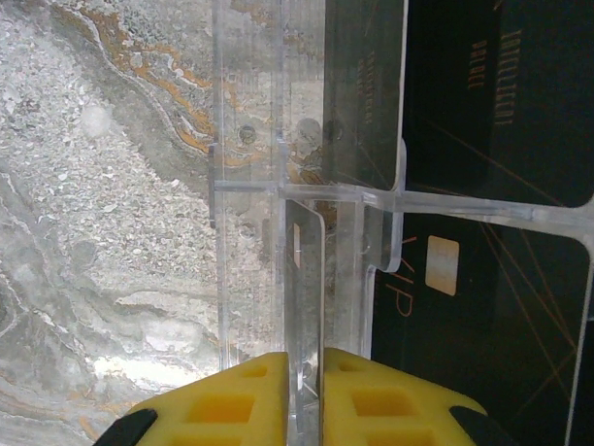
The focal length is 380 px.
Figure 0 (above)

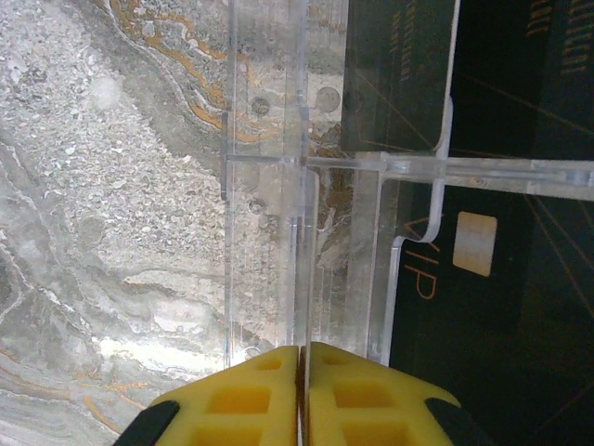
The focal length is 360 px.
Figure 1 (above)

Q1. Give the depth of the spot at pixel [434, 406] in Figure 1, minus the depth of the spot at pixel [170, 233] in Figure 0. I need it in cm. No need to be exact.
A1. -9 cm

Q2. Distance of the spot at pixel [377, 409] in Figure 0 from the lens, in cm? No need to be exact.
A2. Around 7 cm

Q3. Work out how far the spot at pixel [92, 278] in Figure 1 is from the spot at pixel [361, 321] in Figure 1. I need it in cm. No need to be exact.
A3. Around 11 cm

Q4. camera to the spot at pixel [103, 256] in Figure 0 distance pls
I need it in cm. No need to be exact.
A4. Around 16 cm

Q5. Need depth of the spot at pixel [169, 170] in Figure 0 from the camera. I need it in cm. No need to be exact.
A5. Around 15 cm

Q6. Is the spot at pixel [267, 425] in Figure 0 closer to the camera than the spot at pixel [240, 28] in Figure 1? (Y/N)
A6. Y

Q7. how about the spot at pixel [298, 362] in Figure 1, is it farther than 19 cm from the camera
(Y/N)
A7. N

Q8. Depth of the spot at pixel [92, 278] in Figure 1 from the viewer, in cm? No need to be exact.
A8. Around 15 cm

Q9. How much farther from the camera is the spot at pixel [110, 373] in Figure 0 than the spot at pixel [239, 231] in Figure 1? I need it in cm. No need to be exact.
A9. 2 cm

